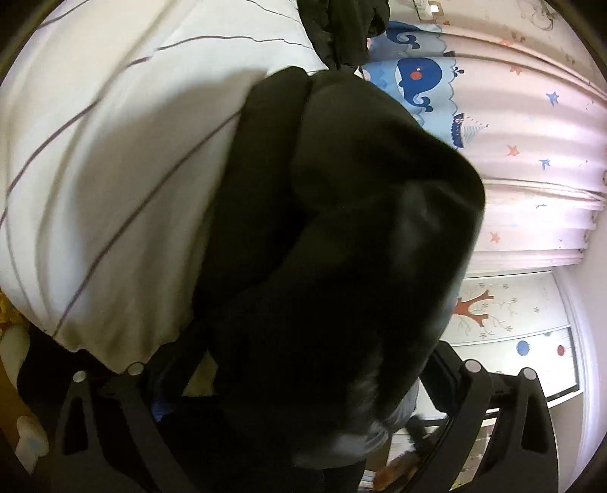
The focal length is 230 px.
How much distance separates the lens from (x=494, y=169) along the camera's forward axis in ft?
3.00

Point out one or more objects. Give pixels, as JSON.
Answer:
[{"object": "coat", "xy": [334, 265]}]

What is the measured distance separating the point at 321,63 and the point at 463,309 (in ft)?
6.21

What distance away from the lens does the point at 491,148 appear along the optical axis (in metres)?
0.83

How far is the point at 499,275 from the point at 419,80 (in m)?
1.77

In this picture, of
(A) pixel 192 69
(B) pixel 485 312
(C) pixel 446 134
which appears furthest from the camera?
(B) pixel 485 312

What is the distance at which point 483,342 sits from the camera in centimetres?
127.4

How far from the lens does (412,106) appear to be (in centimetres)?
80.5

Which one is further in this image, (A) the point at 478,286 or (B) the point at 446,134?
(A) the point at 478,286

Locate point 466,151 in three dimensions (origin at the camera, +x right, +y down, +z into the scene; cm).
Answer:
(84.1, -52.7, 89.5)

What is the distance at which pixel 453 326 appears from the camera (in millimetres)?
1474

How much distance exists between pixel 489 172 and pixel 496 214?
27.9 cm

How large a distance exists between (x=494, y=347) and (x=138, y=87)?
2.04 meters

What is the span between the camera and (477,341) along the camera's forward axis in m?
1.30

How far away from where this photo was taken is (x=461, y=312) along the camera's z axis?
4.952 ft

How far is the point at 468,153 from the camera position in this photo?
2.949ft

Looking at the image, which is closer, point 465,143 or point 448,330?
point 465,143

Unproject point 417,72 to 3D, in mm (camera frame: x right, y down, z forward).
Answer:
(481, -764, 663)
